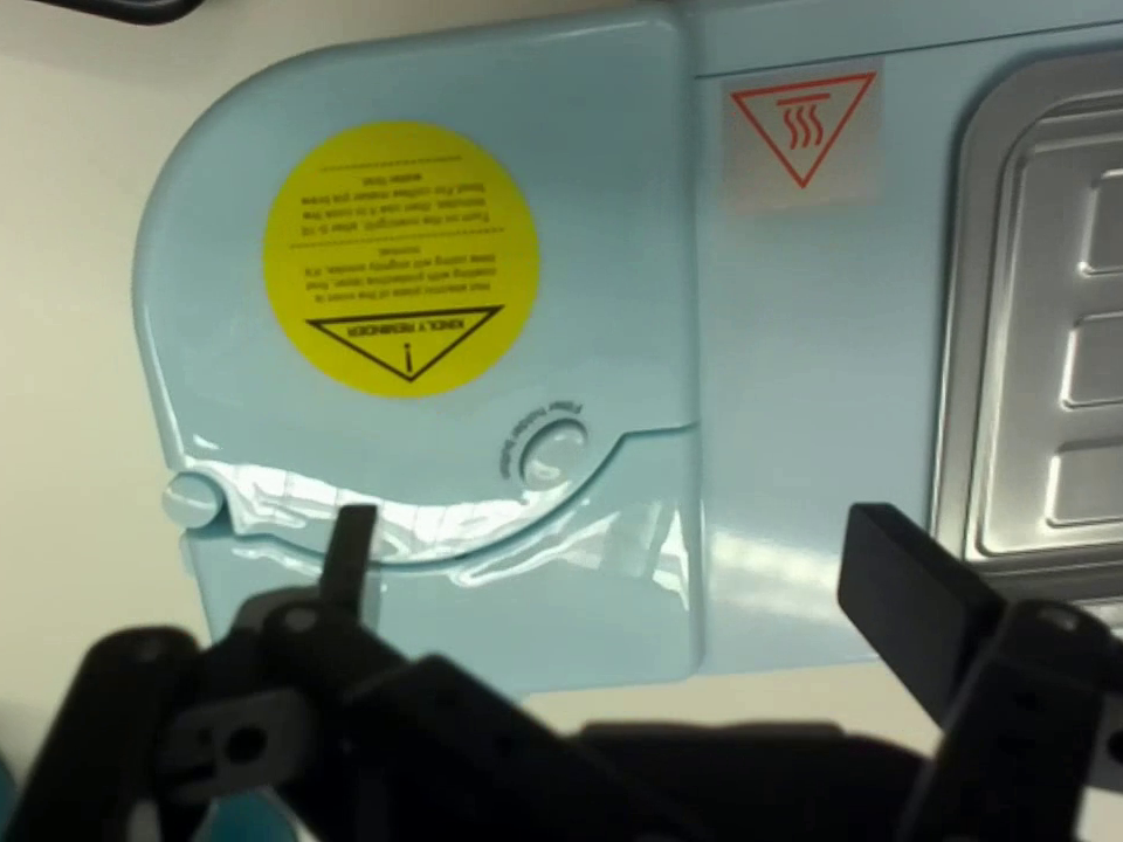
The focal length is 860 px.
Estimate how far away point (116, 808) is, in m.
0.08
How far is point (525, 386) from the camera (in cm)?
20.9
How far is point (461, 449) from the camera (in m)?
0.21
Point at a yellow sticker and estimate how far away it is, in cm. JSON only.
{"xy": [400, 257], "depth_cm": 19.8}
